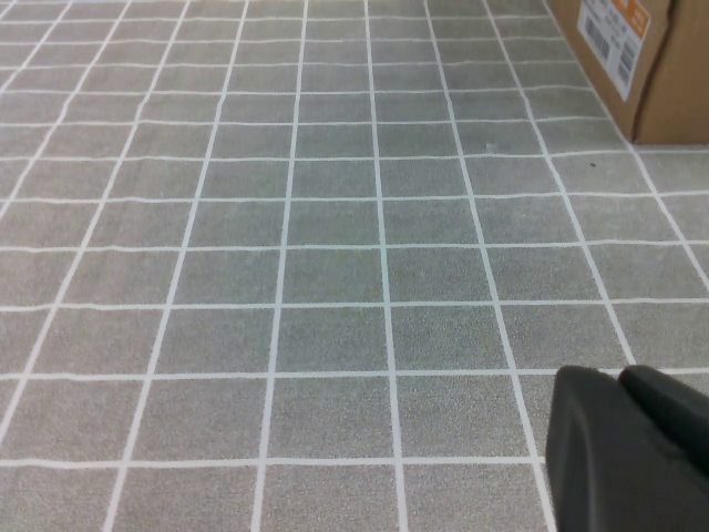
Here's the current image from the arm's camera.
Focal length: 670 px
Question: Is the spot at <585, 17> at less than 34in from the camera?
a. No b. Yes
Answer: b

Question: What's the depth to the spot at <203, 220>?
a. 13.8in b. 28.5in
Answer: a

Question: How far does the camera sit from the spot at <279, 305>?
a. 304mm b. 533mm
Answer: a

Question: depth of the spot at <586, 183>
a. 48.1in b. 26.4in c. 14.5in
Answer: c

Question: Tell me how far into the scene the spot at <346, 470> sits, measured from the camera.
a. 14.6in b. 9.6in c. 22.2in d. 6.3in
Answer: b

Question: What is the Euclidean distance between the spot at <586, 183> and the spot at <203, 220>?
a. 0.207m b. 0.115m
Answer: a

